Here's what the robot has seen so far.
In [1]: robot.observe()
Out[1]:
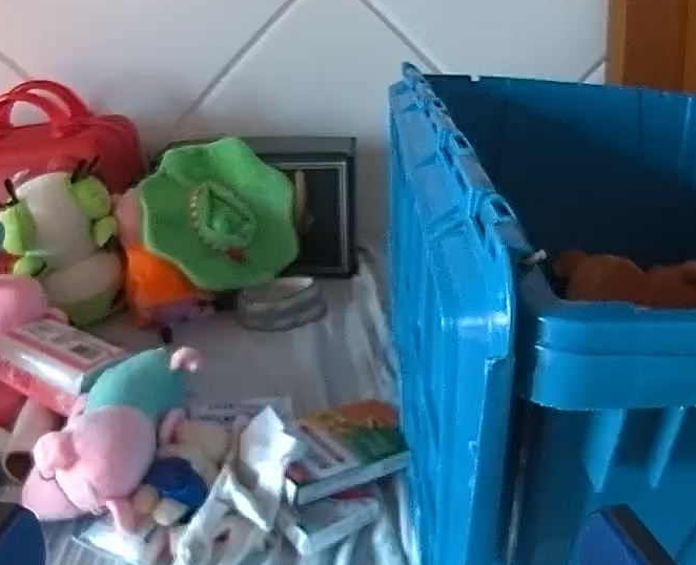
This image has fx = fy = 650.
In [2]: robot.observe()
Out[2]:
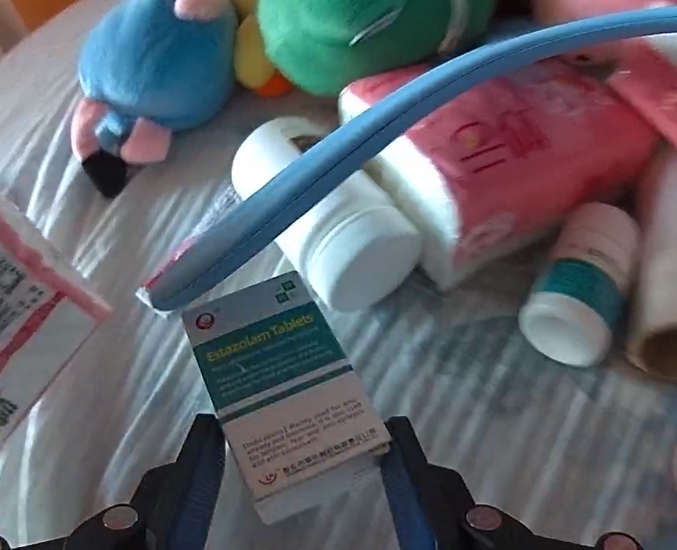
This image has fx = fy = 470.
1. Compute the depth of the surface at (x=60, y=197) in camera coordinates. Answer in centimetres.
25.1
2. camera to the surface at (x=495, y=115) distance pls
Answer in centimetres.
15.6
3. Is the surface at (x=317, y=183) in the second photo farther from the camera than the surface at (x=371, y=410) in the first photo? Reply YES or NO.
NO
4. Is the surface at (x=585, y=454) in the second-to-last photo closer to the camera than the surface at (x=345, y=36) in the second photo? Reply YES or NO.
NO
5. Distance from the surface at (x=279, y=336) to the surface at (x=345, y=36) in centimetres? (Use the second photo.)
11.7
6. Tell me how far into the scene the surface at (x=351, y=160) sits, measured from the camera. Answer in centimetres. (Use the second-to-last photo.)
81.1
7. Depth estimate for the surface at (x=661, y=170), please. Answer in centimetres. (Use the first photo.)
68.9
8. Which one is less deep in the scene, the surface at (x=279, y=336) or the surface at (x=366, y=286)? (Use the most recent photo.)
surface at (x=279, y=336)
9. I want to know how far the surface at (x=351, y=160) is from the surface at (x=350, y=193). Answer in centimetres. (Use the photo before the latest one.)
4.4
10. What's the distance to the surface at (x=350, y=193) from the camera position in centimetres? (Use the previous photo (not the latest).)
82.4
